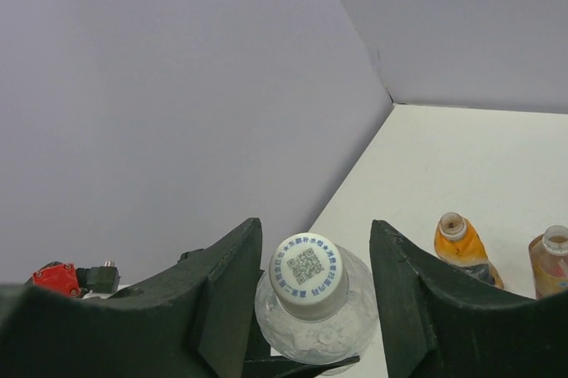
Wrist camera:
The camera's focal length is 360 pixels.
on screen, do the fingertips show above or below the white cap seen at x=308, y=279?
Above

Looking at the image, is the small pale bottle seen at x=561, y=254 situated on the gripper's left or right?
Right

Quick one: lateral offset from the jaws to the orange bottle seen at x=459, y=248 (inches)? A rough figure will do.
7 in right

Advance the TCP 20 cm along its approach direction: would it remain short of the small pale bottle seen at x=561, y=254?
No

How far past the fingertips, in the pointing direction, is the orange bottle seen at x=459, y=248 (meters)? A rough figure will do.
About 0.13 m

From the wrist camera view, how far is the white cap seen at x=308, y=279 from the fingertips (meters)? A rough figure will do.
About 0.02 m

